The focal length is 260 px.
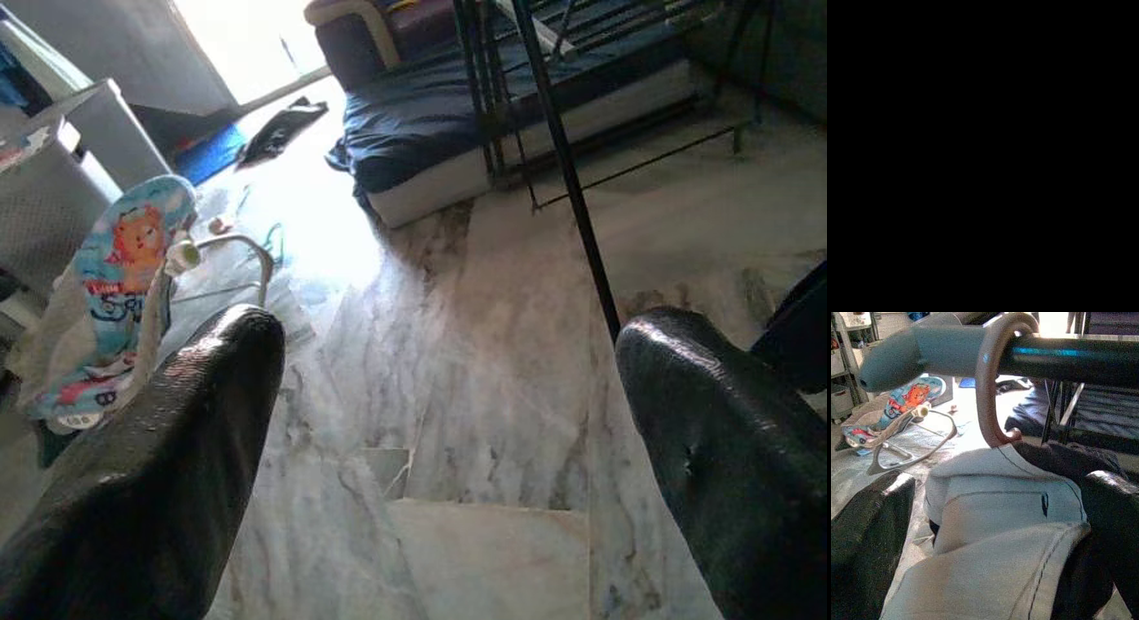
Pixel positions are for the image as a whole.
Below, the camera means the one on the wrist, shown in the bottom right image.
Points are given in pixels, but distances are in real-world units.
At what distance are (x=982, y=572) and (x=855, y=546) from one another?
5.5cm

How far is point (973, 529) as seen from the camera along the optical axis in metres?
0.124

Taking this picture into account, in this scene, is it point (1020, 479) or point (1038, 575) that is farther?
point (1020, 479)

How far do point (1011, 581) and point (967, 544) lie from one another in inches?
1.24

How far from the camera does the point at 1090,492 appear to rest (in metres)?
0.095

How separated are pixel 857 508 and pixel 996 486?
0.073 m

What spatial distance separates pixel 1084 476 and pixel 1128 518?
35 millimetres

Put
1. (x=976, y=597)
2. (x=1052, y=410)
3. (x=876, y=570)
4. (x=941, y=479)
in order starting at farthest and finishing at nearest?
(x=1052, y=410), (x=941, y=479), (x=976, y=597), (x=876, y=570)

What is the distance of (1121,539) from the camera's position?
0.078 metres

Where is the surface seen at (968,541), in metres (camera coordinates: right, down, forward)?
(-0.008, 0.035, 0.121)

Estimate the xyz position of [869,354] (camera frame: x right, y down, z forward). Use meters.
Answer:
(-0.054, -0.051, 0.119)

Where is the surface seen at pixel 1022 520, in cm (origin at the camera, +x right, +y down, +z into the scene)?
(1.7, 2.4, 11.8)

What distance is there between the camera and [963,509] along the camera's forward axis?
5.20 inches

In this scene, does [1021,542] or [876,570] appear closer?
[876,570]

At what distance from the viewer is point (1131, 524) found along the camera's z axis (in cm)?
7.4

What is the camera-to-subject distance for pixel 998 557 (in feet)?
0.337

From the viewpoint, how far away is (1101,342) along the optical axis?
0.107 metres

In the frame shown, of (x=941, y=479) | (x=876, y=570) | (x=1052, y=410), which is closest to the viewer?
(x=876, y=570)

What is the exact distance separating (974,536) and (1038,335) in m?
0.097

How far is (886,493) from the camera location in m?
0.075

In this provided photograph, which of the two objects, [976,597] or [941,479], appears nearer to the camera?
[976,597]

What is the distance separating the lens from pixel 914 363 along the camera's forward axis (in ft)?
0.418

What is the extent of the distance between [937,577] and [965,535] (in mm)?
24
